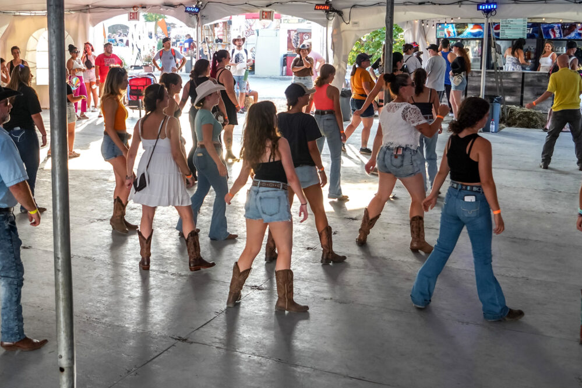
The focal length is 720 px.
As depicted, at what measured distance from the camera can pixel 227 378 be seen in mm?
3842

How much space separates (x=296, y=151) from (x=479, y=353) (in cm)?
209

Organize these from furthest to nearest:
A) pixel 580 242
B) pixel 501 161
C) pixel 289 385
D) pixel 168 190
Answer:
pixel 501 161
pixel 580 242
pixel 168 190
pixel 289 385

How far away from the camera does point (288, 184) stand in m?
4.62

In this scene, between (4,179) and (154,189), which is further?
(154,189)

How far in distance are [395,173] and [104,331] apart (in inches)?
109

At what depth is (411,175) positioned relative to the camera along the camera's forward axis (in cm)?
603

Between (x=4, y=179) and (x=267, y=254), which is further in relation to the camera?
(x=267, y=254)

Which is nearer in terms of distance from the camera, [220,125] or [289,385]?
[289,385]

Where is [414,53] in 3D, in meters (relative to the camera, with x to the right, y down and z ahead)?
(2.36, -2.68, 13.57)

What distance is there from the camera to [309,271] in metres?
5.71

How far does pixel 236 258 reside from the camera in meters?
5.97

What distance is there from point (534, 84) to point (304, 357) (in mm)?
15414

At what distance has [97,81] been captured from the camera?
18.0m

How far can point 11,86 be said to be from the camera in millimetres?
7249

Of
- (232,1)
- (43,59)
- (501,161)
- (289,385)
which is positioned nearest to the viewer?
(289,385)

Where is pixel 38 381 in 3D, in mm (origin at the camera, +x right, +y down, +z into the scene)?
(-1319, 978, 3817)

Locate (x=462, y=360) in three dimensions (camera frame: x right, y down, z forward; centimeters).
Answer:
(97, 95, 405)

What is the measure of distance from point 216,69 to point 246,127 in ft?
18.5

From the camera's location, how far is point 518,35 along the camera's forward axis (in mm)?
17835

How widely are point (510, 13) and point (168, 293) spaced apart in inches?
422

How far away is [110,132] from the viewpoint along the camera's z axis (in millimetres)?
6516

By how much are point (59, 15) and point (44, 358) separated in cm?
200
